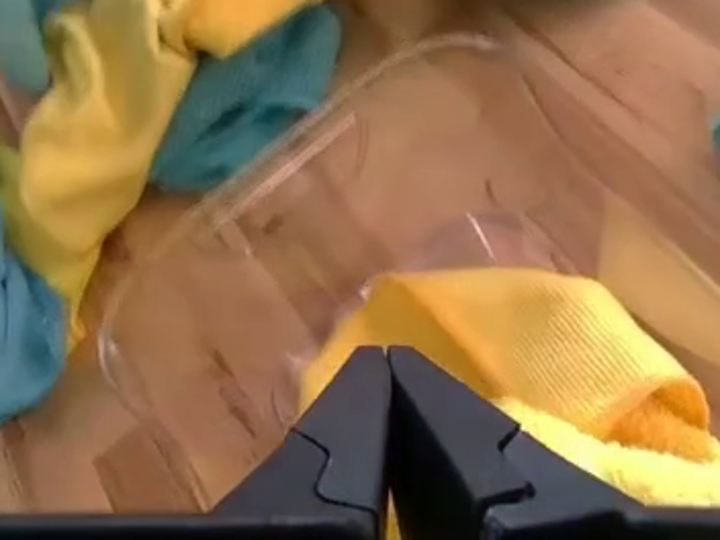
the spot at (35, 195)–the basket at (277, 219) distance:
131 mm
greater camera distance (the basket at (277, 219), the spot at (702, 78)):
the basket at (277, 219)
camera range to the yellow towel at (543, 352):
242 mm
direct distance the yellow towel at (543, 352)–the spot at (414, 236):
98 mm
